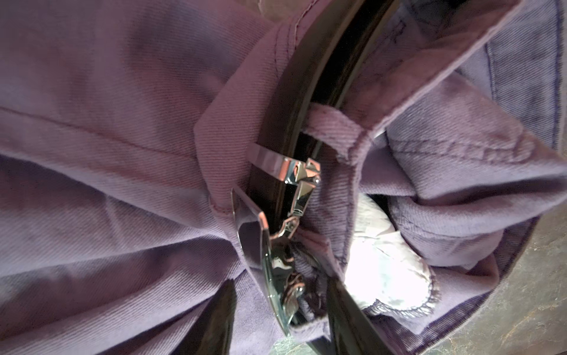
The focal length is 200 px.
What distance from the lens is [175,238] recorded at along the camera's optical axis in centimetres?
11.2

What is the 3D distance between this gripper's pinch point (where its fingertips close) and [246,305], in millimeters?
58

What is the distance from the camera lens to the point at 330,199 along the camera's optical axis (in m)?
0.08

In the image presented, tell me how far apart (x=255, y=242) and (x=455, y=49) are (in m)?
0.11

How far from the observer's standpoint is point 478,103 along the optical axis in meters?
0.10

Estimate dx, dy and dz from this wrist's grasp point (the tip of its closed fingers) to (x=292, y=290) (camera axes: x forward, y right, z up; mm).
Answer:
(-3, 5, 1)

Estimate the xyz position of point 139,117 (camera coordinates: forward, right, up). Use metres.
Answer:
(0.099, -0.071, 0.028)

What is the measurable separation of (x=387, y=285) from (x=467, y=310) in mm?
99

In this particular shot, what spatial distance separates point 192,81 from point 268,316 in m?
0.16

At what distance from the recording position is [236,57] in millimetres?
112

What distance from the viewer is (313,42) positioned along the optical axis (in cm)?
7.8

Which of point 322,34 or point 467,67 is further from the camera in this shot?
point 467,67

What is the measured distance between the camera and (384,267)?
0.12 metres

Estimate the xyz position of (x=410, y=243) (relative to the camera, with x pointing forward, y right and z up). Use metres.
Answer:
(0.124, 0.080, -0.039)

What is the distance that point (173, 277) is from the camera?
0.11m

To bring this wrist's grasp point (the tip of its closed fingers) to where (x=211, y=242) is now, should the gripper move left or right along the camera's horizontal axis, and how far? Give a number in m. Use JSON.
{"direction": "left", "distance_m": 0.045}

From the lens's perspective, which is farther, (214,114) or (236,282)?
(236,282)

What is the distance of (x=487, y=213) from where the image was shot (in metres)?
0.10

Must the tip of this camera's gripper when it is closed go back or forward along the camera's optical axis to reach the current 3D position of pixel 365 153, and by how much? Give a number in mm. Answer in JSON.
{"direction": "back", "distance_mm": 21}

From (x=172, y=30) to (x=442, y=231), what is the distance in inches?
6.82

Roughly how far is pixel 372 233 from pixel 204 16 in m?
0.14

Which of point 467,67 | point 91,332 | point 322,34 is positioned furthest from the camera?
point 467,67

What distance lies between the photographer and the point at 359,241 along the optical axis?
0.386 ft

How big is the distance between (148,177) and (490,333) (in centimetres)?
47.3

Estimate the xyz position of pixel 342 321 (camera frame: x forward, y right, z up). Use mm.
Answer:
(72, 22, -50)

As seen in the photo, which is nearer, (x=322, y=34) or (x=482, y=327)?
(x=322, y=34)

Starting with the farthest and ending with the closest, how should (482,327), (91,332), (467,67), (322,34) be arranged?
(482,327), (467,67), (91,332), (322,34)
